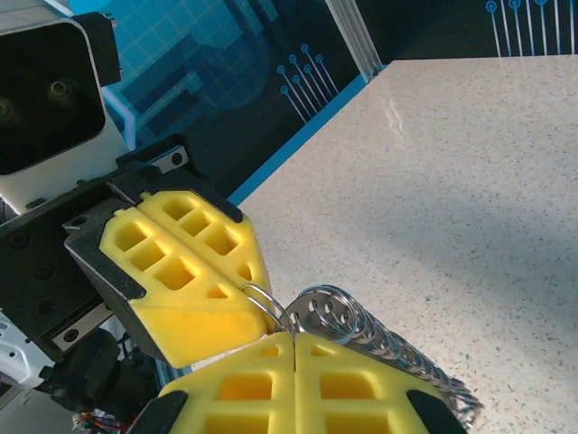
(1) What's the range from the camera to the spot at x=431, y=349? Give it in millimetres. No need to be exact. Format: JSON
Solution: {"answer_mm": 342}
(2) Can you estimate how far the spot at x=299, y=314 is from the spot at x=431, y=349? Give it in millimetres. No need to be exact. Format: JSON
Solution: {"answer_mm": 277}
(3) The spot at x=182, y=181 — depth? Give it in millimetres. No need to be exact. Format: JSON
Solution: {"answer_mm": 141}
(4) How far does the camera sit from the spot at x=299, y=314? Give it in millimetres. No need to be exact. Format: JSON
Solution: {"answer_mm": 118}
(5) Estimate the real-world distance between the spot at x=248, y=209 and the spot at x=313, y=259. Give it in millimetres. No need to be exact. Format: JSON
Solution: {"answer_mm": 241}
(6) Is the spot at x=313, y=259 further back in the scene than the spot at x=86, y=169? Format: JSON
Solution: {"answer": true}
